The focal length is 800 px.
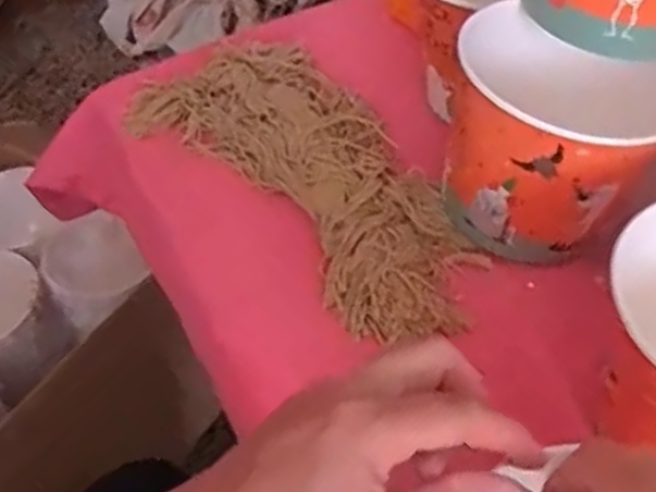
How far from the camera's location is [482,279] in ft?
1.996

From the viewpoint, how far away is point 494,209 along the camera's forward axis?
579 mm

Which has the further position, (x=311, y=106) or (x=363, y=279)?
(x=311, y=106)

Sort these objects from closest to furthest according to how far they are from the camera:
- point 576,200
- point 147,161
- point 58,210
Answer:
1. point 576,200
2. point 147,161
3. point 58,210

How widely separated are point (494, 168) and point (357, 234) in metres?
0.110

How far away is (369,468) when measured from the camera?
300mm

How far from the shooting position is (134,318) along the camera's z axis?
102.9cm

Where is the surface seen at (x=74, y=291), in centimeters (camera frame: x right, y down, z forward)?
(-32.8, 5.8, 103.4)

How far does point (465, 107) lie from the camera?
0.568 metres

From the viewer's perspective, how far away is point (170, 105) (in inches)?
29.04

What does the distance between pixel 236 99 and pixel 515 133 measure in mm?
278

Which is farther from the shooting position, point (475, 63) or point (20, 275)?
point (20, 275)

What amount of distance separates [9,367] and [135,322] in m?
0.164

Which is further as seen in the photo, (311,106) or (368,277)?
(311,106)

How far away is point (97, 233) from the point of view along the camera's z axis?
108.4 cm

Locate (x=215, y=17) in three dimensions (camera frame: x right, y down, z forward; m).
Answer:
(-0.190, -0.387, 1.362)

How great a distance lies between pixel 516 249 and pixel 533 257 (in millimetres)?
14

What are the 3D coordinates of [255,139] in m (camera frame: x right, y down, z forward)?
(-0.062, -0.091, 0.687)

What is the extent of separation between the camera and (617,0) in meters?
0.524

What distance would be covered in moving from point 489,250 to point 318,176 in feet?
0.475

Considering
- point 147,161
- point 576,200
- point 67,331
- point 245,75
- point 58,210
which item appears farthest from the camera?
point 67,331

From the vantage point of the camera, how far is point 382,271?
1.902 feet

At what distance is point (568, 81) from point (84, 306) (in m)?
0.680
